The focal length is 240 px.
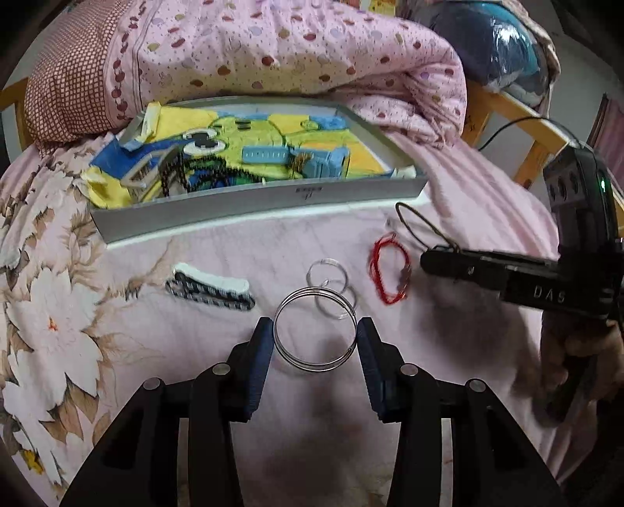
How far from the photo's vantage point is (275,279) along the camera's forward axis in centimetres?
15.7

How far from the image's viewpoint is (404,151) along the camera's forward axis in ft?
0.921

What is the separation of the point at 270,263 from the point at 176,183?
107 millimetres

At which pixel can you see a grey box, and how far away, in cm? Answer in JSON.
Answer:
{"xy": [249, 202], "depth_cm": 17.9}

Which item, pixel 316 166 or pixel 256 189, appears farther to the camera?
pixel 316 166

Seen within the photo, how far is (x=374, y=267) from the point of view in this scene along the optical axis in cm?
18.0

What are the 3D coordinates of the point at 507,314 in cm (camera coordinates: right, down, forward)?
(19.1, 5.1, 17.4)

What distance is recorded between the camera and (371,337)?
0.311 ft

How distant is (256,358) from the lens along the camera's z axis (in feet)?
0.268

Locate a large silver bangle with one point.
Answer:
[315,328]

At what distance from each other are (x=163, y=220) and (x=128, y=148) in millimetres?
144

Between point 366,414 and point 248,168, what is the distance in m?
0.241

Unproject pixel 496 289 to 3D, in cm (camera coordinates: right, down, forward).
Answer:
(10.4, 1.5, 10.7)

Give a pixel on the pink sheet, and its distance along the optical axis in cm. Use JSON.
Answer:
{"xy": [242, 249], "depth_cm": 16.6}

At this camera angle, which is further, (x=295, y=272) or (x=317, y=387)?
(x=295, y=272)

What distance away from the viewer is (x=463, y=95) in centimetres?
34.0

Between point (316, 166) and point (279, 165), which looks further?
point (279, 165)

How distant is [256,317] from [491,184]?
18.19 inches

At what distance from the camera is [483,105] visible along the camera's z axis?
38.3cm

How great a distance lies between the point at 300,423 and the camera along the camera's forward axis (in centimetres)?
10.3

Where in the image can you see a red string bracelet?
(389, 273)

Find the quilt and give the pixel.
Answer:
[295, 51]
